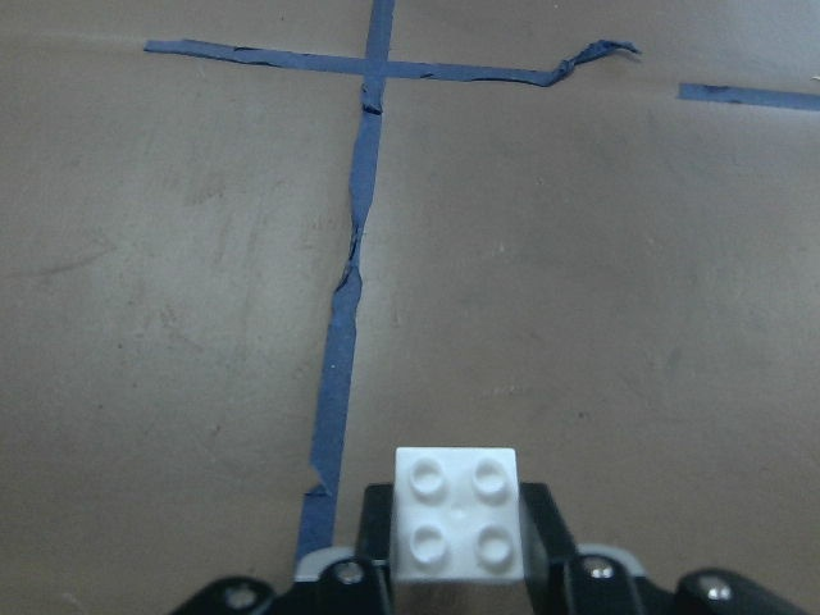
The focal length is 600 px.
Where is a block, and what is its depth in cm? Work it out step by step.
Location: (456, 531)
Edge pixels: (456, 579), (458, 448)
Apparent size = √((458 − 456)² + (579 − 448)²) = 131 px
Physical size ≈ 3.1 cm
Depth = focal length × physical size ÷ apparent size = 600 × 3.1 ÷ 131 = 14.2 cm
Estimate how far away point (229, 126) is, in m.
0.243
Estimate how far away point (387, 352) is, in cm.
20.1
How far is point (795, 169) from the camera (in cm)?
24.7
